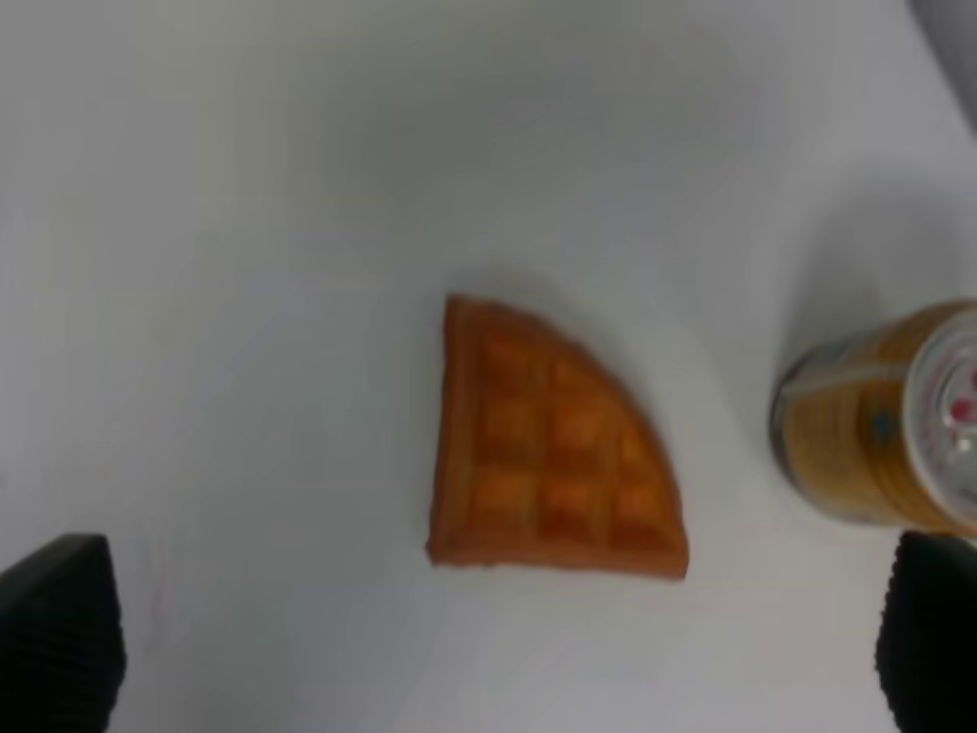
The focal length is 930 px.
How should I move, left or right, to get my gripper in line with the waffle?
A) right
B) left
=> A
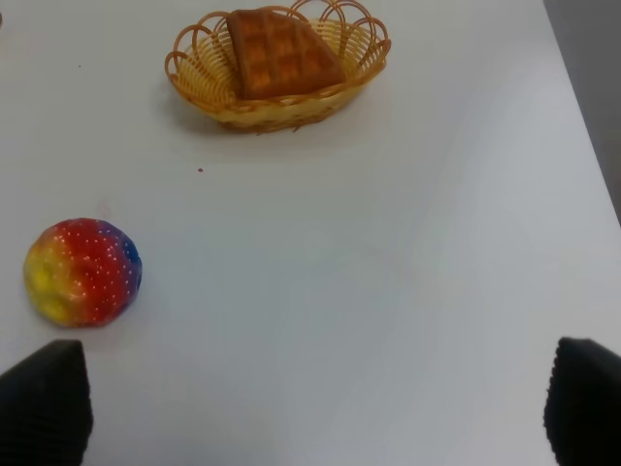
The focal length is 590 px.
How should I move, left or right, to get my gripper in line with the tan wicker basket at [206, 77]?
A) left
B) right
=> A
